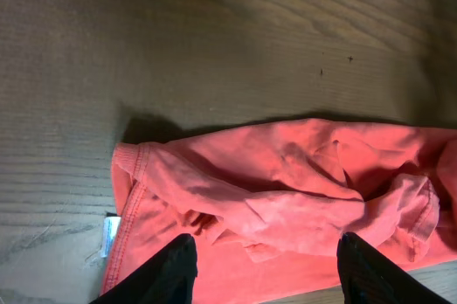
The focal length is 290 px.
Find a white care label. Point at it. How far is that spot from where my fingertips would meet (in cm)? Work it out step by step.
Where the fingertips would meet: at (265, 247), depth ~ 9.5 cm
White care label: at (111, 224), depth ~ 22.5 cm
Forward = object depth - fingertip depth = 22.5 - 9.5 = 13.0 cm
Right of the fingertips ~ -12.4 cm
Down from the fingertips ~ 2.8 cm
Total distance = sqrt(forward**2 + right**2 + down**2) = sqrt(13.0**2 + (-12.4)**2 + 2.8**2) = 18.2 cm
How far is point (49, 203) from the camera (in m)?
0.208
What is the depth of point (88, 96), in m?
0.211
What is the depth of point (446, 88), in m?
0.354
